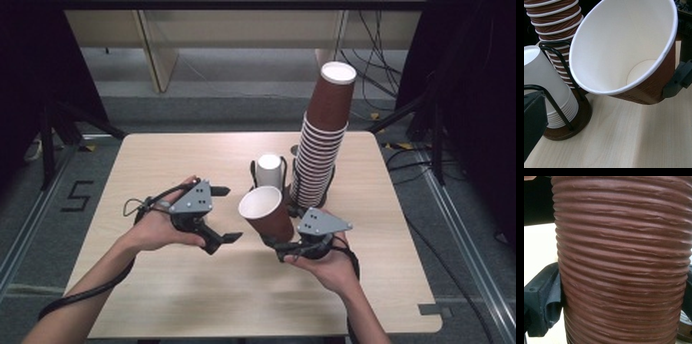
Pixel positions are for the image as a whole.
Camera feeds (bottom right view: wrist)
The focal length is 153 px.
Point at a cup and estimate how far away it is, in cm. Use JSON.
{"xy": [625, 260], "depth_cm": 5.5}
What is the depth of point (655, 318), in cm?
6.2
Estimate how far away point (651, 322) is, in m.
0.062
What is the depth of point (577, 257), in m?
0.060
